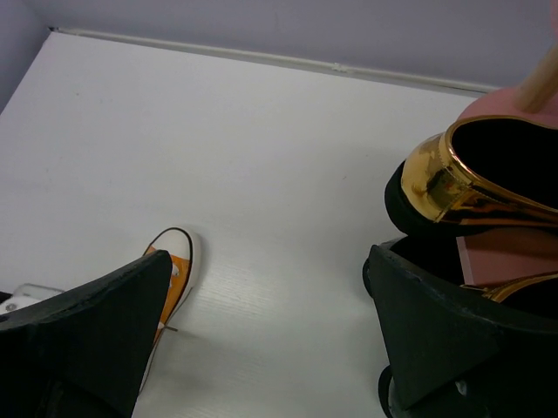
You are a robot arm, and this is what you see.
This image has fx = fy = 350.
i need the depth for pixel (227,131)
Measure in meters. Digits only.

0.579

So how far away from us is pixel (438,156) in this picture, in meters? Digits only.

0.225

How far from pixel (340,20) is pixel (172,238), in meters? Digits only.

0.425

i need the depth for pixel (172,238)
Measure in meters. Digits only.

0.520

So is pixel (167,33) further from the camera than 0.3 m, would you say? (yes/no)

yes

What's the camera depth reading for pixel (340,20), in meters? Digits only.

0.532

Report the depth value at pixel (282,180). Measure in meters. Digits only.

0.540

